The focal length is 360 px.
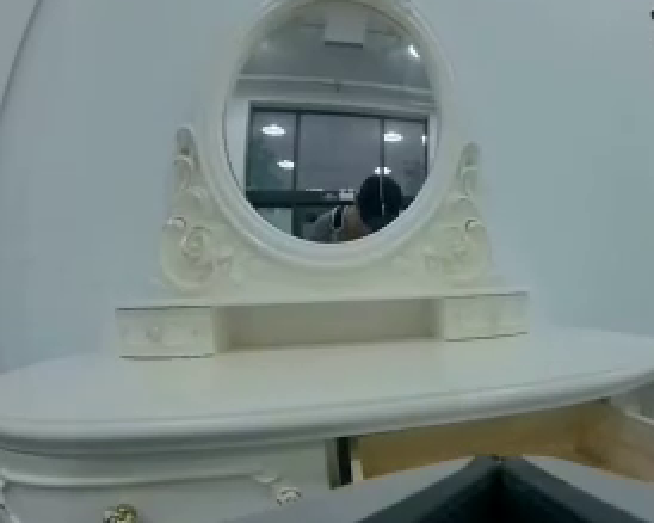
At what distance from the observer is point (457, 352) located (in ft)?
1.612

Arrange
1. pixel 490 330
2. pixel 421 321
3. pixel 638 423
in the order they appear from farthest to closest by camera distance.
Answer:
1. pixel 421 321
2. pixel 490 330
3. pixel 638 423

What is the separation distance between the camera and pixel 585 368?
295 mm

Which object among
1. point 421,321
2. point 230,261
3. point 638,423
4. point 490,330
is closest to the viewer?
point 638,423

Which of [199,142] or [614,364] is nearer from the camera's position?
[614,364]

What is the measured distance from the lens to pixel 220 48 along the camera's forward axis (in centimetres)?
77.8

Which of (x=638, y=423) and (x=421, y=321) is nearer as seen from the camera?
(x=638, y=423)

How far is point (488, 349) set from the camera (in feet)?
1.591

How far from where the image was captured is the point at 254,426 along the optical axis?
12.29 inches

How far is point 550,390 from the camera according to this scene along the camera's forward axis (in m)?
0.281

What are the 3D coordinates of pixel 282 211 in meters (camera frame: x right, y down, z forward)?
(-0.089, -0.099, 0.772)

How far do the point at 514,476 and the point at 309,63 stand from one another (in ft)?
2.905

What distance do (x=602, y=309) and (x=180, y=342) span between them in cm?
90.5

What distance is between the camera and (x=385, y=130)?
789 mm

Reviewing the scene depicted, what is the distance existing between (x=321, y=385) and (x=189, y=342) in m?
0.312

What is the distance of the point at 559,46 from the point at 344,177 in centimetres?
71.1

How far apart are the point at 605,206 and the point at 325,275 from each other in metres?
0.720

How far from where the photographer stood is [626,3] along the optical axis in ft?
2.637

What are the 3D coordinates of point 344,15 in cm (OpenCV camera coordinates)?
(-0.2, -58.0, 81.2)

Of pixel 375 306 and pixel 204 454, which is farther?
pixel 375 306

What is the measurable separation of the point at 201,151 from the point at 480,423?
27.28 inches

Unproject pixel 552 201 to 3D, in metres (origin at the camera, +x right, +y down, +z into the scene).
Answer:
(0.517, -0.154, 0.734)

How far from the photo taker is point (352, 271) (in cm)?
71.7
